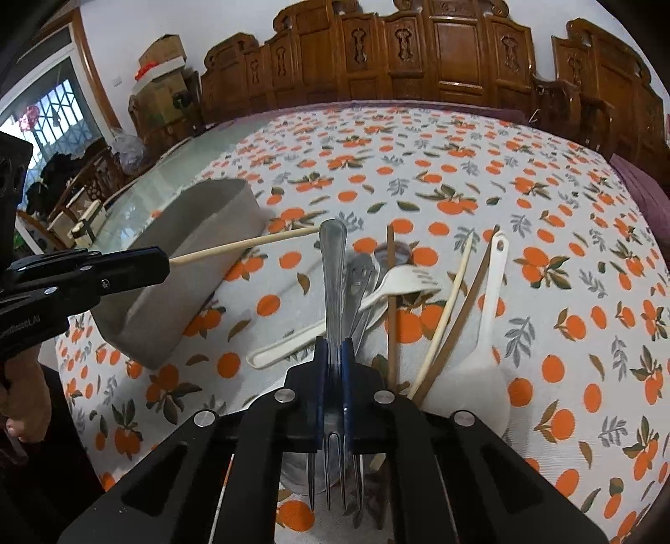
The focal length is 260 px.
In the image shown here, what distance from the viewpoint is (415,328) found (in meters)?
0.164

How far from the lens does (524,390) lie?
0.385 feet

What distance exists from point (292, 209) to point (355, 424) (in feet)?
0.826

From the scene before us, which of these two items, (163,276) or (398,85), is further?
(398,85)

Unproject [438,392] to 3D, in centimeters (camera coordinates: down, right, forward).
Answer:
(6.1, 5.8, 12.6)

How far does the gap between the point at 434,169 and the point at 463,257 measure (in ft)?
0.502

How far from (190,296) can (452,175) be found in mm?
312

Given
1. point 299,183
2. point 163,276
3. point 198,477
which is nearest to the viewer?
point 198,477

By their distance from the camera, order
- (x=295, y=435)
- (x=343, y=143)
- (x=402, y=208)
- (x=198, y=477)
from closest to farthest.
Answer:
(x=198, y=477) < (x=295, y=435) < (x=402, y=208) < (x=343, y=143)

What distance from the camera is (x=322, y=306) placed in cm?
19.1

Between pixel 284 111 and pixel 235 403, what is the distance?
1.415m

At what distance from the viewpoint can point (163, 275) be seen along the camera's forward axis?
12.2 centimetres

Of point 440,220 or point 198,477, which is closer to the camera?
point 198,477

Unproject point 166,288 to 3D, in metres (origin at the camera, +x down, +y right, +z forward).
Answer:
(0.005, -0.135, 0.177)

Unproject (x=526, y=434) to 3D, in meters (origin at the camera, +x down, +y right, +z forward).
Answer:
(0.090, 0.114, 0.100)

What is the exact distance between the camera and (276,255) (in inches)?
9.37

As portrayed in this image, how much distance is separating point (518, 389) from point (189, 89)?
7.855ft

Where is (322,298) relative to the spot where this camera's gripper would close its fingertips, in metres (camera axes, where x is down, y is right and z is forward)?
(-0.025, -0.009, 0.067)

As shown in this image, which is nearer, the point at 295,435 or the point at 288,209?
the point at 295,435

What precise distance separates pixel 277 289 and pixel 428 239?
13.6cm

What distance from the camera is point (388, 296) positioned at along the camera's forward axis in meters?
0.174

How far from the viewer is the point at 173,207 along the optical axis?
269 mm

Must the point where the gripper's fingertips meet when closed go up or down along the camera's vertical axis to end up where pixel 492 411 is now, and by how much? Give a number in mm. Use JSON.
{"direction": "down", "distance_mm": 32}

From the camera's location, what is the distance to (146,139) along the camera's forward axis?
1.253m

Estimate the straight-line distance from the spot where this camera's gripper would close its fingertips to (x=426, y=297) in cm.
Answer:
8.5

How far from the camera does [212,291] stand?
22.3cm

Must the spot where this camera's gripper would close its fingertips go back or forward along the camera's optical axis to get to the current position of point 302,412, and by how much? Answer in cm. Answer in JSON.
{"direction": "back", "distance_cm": 5.5}
